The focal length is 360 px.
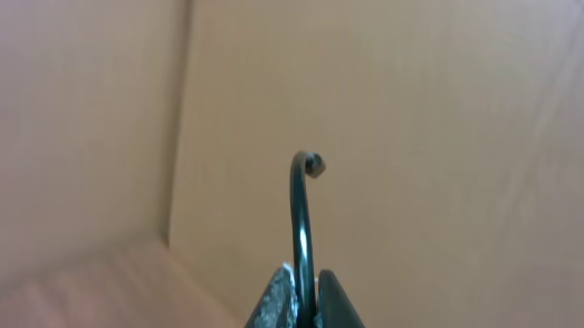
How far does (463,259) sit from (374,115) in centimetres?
23.0

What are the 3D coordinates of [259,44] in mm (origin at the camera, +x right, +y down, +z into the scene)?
(-57, -215, 648)

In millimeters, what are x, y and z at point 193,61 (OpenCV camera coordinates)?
(-211, -222, 792)

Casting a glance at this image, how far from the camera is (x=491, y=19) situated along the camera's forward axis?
39.2 centimetres

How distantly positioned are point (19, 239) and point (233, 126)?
51.4 centimetres

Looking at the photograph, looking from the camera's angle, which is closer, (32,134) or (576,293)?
(576,293)

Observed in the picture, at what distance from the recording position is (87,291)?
842mm

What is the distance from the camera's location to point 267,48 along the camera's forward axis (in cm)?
63.7

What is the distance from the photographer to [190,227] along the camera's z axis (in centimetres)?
92.4

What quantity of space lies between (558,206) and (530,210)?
1.11 inches

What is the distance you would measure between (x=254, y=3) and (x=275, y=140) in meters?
0.25

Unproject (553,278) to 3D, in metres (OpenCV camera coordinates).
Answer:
(0.301, 0.132, 0.400)

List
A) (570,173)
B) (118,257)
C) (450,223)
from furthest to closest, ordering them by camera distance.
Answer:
(118,257), (450,223), (570,173)

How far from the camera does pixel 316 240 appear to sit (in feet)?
2.10

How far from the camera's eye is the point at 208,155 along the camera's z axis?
2.678 feet

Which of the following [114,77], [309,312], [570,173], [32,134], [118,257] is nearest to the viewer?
[309,312]

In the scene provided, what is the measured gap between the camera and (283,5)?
1.957ft

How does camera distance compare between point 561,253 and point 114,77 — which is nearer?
point 561,253

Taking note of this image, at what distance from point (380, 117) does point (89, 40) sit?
59.5 centimetres

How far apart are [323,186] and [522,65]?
1.106 feet

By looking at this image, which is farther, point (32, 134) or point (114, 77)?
point (114, 77)

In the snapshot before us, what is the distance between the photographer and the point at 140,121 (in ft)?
2.85

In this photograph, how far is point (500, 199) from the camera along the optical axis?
16.63 inches
